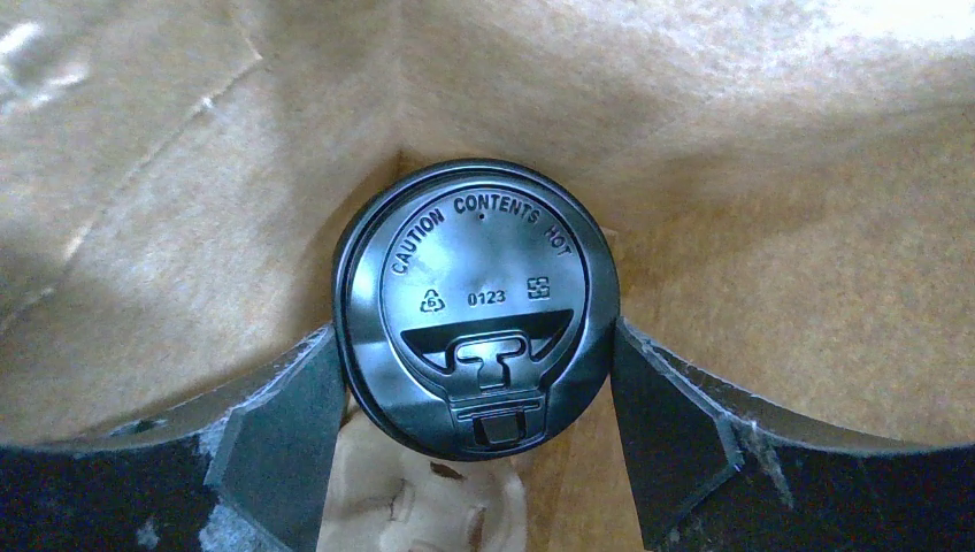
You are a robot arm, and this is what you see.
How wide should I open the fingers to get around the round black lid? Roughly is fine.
0.07 m
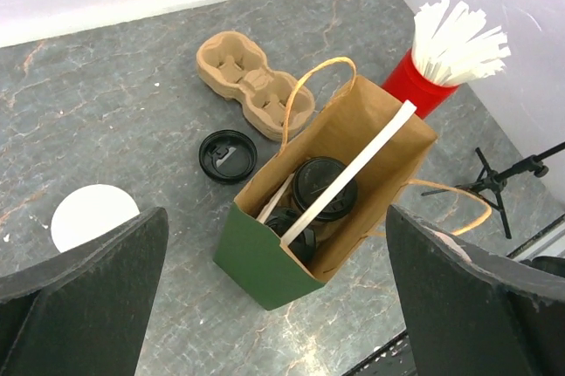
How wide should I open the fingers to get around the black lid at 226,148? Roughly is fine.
0.09 m
